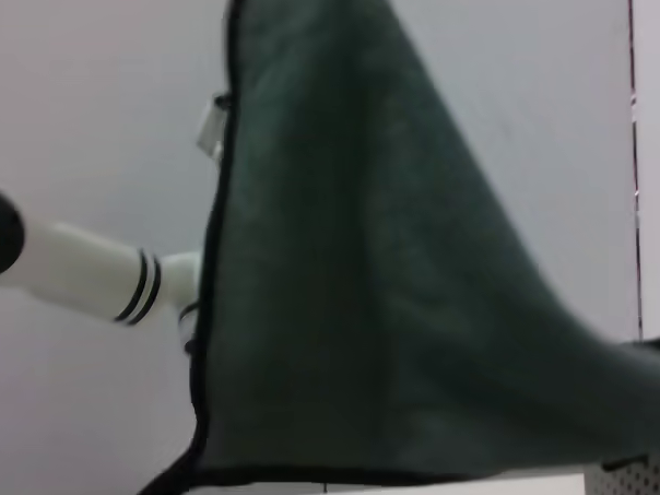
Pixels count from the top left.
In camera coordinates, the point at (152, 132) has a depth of 781 millimetres.
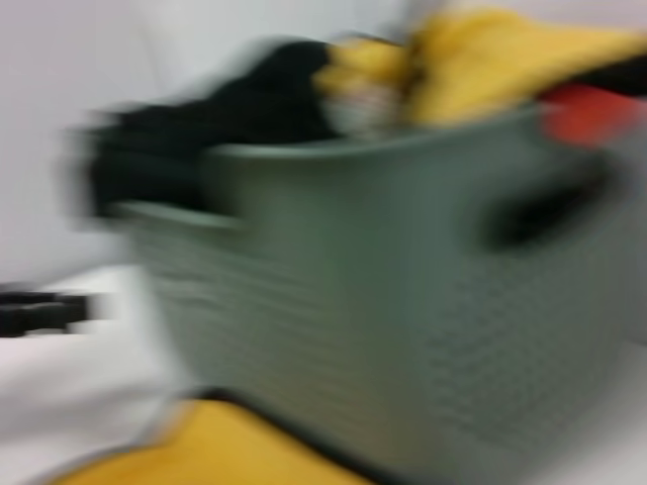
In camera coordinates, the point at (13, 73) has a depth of 752 millimetres.
